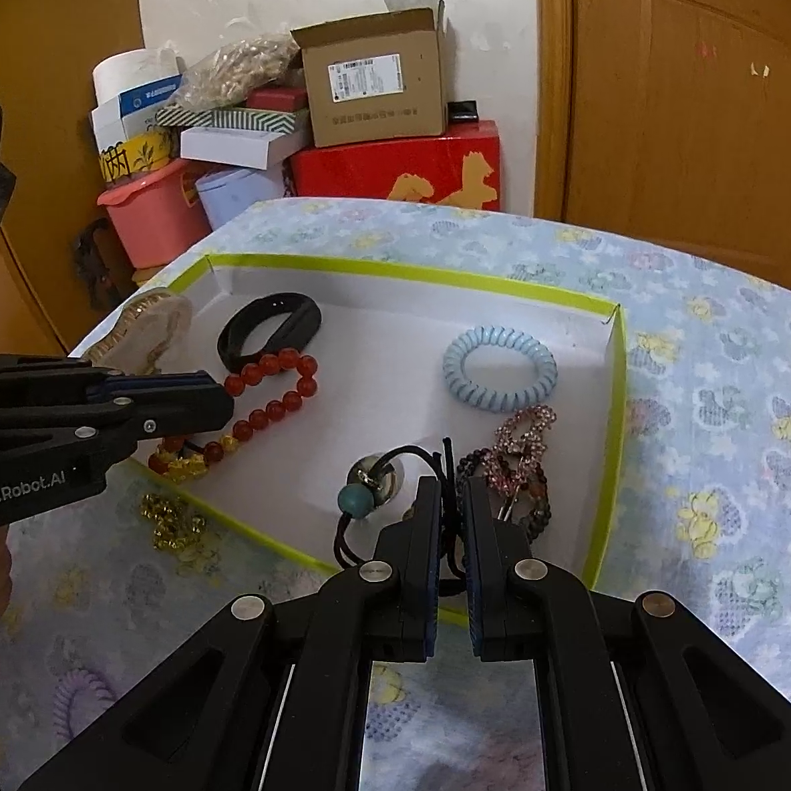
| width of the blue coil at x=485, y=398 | 5.5 centimeters |
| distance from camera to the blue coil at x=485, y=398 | 18.2 centimeters |
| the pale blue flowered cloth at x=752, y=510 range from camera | 13.8 centimeters |
